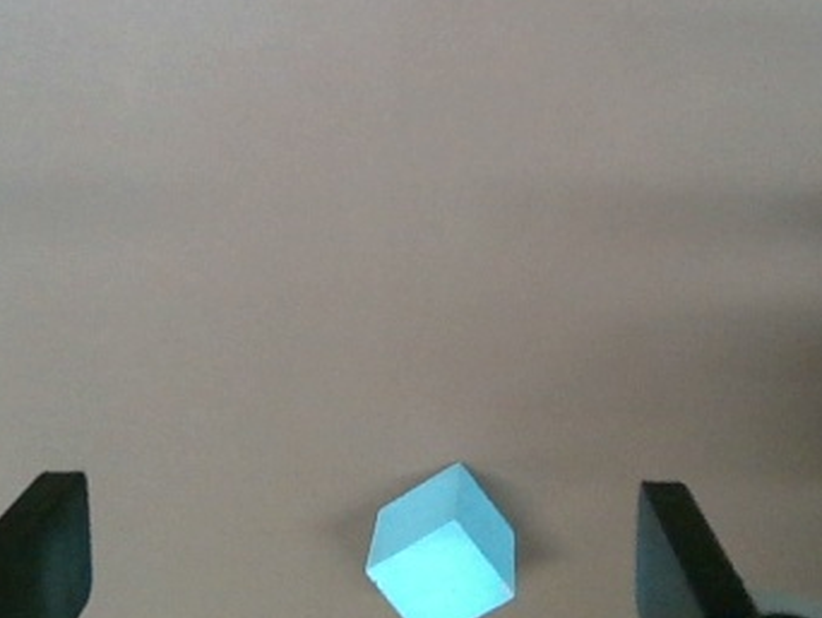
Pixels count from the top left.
Looking at the picture, what's the actual width of the light blue cube near column 445, row 549? In mm, please. About 82 mm, judging by the image.
